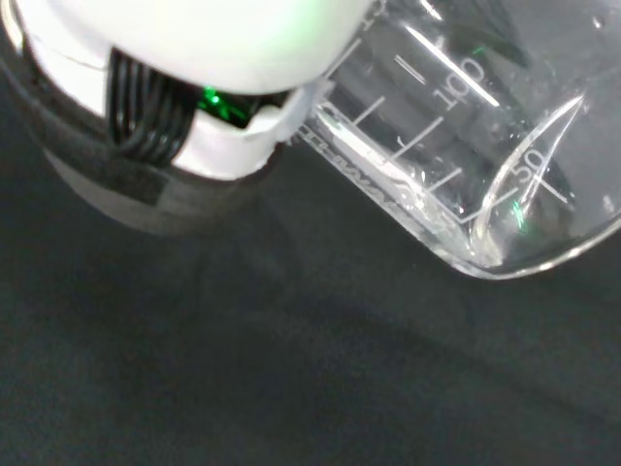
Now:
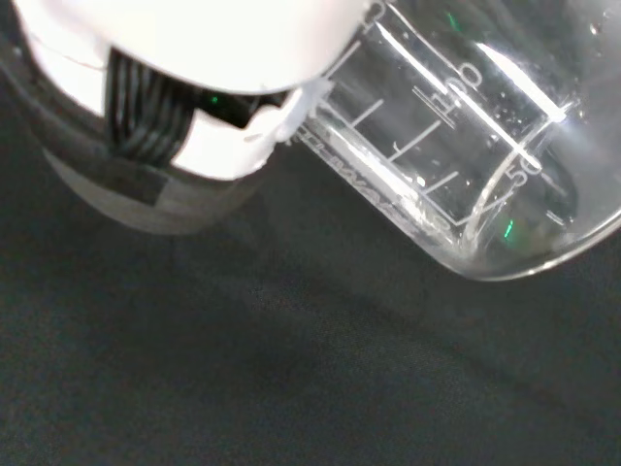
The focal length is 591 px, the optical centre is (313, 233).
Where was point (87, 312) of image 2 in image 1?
[114, 353]
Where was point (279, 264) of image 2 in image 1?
[308, 296]
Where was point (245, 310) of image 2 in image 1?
[274, 345]
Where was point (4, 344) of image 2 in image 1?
[33, 388]
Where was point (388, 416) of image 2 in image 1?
[438, 455]
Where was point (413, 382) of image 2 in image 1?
[464, 417]
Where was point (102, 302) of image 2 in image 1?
[129, 343]
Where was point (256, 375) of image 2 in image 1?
[289, 413]
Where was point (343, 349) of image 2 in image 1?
[381, 384]
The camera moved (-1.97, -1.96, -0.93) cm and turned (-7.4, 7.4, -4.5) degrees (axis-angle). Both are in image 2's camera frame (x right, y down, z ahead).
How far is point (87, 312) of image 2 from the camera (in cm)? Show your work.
Match in image 1: (114, 353)
Lens distortion: small
Without the rotation = (114, 353) rotated by (7.4, -7.4, 4.5) degrees = (22, 260)
Parallax in x = 22 - 87 = -65 px
Pixels from centre = 22 - 313 = -291 px
Depth = (focal length * move right - pixels from centre * move ahead) / parallax = (591 * (-1.97) - (-291) * (-0.93)) / (-65) = (-1164.27 - 270.63) / (-65) = -1434.9 / (-65) = 22.1 cm
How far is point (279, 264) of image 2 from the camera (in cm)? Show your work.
Match in image 1: (308, 296)
Lens distortion: small
Without the rotation = (308, 296) rotated by (7.4, -7.4, 4.5) degrees = (229, 216)
Parallax in x = 229 - 279 = -50 px
Pixels from centre = 229 - 313 = -84 px
Depth = (focal length * move right - pixels from centre * move ahead) / parallax = (591 * (-1.97) - (-84) * (-0.93)) / (-50) = (-1164.27 - 78.12) / (-50) = -1242.39 / (-50) = 24.8 cm
